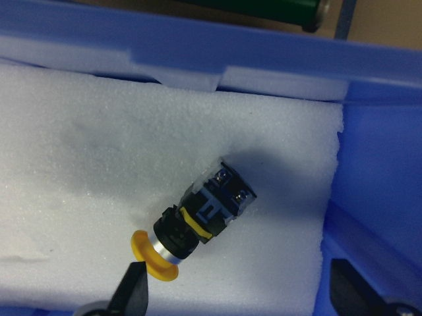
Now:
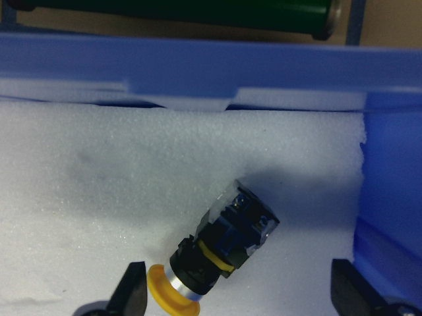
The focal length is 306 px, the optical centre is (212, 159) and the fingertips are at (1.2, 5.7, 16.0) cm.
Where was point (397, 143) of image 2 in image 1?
[370, 134]
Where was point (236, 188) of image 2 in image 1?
[219, 163]
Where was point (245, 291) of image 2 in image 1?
[221, 261]
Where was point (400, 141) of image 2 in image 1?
[373, 132]
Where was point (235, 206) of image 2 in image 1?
[217, 179]
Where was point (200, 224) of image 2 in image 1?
[184, 196]
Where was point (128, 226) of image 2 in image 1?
[116, 193]
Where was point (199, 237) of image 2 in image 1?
[182, 205]
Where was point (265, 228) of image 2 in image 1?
[243, 201]
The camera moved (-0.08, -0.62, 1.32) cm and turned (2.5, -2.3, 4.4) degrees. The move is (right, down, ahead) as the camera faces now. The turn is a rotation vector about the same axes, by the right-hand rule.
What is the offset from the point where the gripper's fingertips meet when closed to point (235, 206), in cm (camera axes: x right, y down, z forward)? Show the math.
In image 1: (217, 179)
Lens distortion: small
Without the rotation = (217, 179) rotated by (-2.5, 2.3, -4.4) degrees = (231, 192)
Disparity in y = 192 - 206 = -14 px
Pixels from centre = 192 - 159 = 33 px
Depth = (focal length * move down - pixels from centre * move ahead) / disparity = (306 * (-0.62) - 33 * 1.32) / (-14) = (-189.72 - 43.56) / (-14) = -233.28 / (-14) = 16.7 cm
Right of the camera = (x - centre x) * depth / focal length = (235 - 212) * 16.7 / 306 = 1.3 cm
Down from the camera = (y - centre y) * depth / focal length = (206 - 159) * 16.7 / 306 = 2.6 cm
From the fingertips = (right, down, depth) - fingertips = (1.3, 2.6, 16.7) - (1.2, 5.7, 16.0) = (0.1, -3.1, 0.7) cm
Is that point where the fingertips would close? no
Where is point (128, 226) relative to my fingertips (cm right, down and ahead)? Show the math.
In image 1: (116, 193)
Lens distortion: small
Without the rotation = (116, 193) rotated by (-2.5, 2.3, -4.4) degrees = (132, 213)
Disparity in y = 213 - 226 = -13 px
Pixels from centre = 213 - 159 = 54 px
Depth = (focal length * move down - pixels from centre * move ahead) / disparity = (306 * (-0.62) - 54 * 1.32) / (-13) = (-189.72 - 71.28) / (-13) = -261 / (-13) = 20.1 cm
Right of the camera = (x - centre x) * depth / focal length = (128 - 212) * 20.1 / 306 = -5.5 cm
Down from the camera = (y - centre y) * depth / focal length = (226 - 159) * 20.1 / 306 = 4.4 cm
From the fingertips = (right, down, depth) - fingertips = (-5.5, 4.4, 20.1) - (1.2, 5.7, 16.0) = (-6.7, -1.3, 4.1) cm
Is that point where the fingertips would close? no
